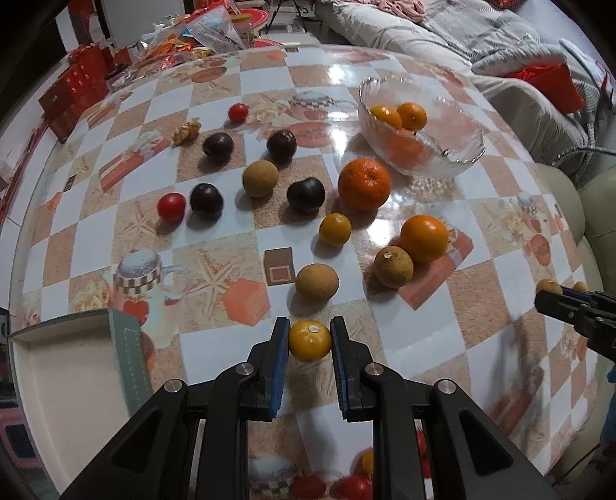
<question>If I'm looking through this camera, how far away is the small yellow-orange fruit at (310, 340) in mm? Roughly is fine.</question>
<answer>106</answer>
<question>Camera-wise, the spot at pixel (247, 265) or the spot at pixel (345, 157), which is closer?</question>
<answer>spot at pixel (247, 265)</answer>
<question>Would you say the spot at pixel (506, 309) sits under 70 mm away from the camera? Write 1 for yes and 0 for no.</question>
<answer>0</answer>
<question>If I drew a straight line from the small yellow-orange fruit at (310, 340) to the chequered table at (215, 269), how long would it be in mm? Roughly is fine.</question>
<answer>88</answer>
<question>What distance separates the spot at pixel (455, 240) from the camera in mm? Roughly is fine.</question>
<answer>177</answer>
